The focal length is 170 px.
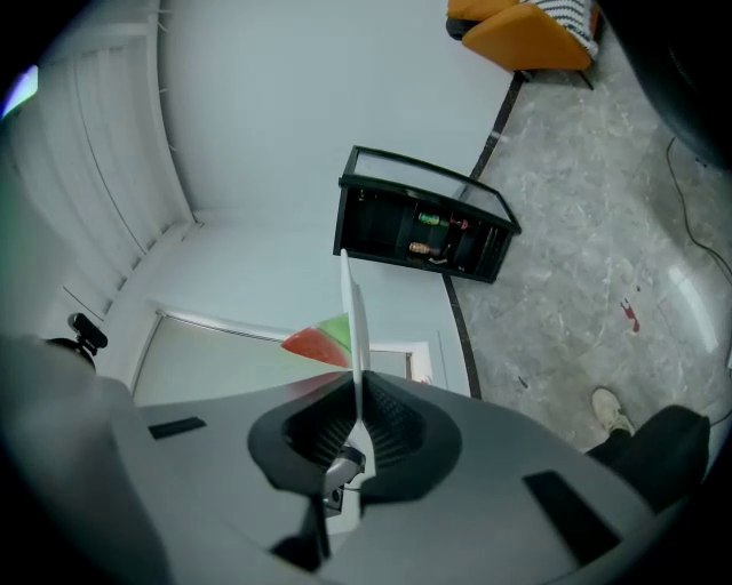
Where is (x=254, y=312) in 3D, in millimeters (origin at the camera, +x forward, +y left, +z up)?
(1035, 730, -149)

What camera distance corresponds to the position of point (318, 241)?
1.513 metres

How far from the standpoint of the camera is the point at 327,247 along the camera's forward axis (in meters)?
1.485

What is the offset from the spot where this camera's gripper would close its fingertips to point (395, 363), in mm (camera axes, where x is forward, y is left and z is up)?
(1114, -235, -497)

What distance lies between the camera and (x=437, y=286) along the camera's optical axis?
1.438 meters

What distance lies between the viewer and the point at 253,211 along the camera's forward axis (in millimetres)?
1447

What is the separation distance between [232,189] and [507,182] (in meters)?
2.217

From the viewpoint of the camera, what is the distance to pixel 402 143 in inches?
39.58

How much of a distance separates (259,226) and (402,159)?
1.439 metres

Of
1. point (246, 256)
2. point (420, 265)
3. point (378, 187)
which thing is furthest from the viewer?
point (246, 256)

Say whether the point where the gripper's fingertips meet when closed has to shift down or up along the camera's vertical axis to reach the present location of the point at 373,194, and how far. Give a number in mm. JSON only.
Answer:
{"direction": "up", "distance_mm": 537}

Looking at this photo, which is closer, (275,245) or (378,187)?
(378,187)

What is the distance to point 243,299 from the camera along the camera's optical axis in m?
1.068

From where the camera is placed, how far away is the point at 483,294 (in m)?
1.107

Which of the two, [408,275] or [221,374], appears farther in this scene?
[408,275]

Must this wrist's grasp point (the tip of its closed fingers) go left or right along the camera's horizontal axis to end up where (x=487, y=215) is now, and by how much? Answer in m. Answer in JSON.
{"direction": "right", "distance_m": 0.655}

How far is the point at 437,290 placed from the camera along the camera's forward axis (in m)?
1.409

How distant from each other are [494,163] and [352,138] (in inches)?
41.86

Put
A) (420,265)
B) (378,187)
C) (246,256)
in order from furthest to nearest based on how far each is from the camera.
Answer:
1. (246,256)
2. (420,265)
3. (378,187)

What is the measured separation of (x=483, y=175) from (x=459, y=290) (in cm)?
98.1

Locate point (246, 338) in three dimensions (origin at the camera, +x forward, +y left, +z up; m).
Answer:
(1.042, 0.816, -0.337)

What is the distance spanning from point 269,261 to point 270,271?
0.115 metres

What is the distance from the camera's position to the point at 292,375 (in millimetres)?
998

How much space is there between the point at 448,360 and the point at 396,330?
1.377 ft

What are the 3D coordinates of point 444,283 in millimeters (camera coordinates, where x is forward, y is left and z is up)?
(1469, -715, 56)

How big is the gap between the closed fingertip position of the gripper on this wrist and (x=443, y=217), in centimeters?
109.2

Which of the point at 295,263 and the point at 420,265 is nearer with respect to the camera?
the point at 420,265
